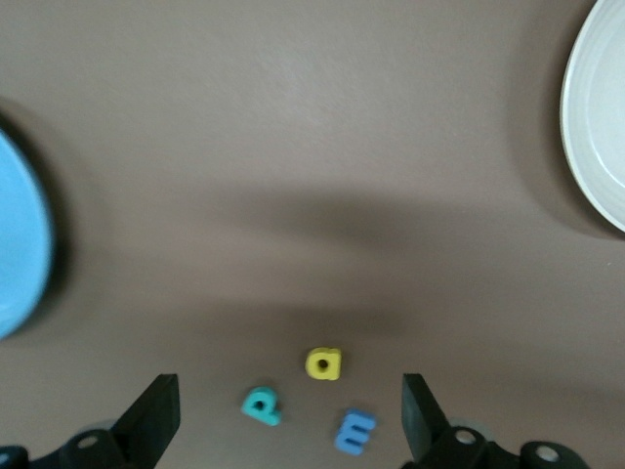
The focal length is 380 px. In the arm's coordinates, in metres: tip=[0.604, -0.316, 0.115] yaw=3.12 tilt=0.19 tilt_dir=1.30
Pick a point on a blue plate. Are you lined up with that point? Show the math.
Blue plate: at (24, 214)
Going straight down, the gripper lands at: (309, 276)
Error right in the picture ≈ -0.207 m
Error up in the picture ≈ 0.052 m
Picture right, in the arm's axes = (cos(yaw), sin(yaw)) = (cos(3.12), sin(3.12)) = (-1.000, 0.022)
Picture up, in the arm's axes = (-sin(yaw), cos(yaw)) = (-0.022, -1.000)
Move = error right × picture right + error up × picture up = -0.207 × (-1.000, 0.022) + 0.052 × (-0.022, -1.000) = (0.206, -0.057) m
New position = tip + move = (0.604, -0.316) + (0.206, -0.057) = (0.810, -0.373) m
Distance to move = √(0.206² + (-0.057)²) = 0.214 m
Lined up (within 0.02 m)? 0.214 ≥ 0.02, so no
